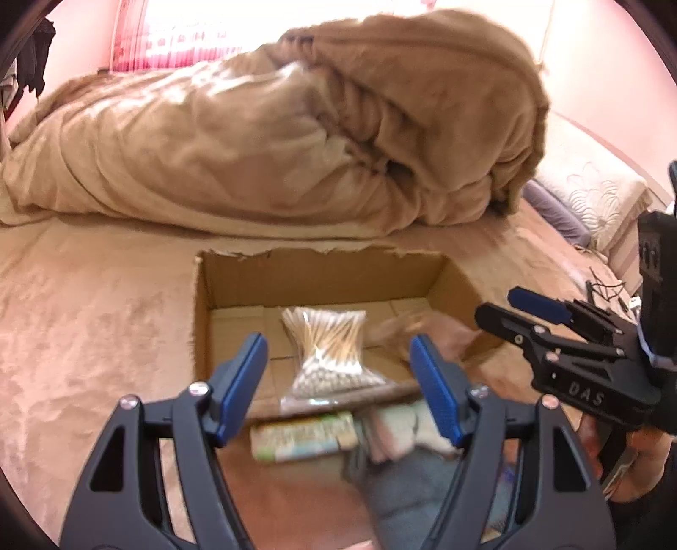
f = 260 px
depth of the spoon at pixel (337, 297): no spoon visible
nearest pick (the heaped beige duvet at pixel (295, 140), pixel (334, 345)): pixel (334, 345)
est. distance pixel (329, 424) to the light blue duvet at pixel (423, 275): not found
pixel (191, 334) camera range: 13.6 cm
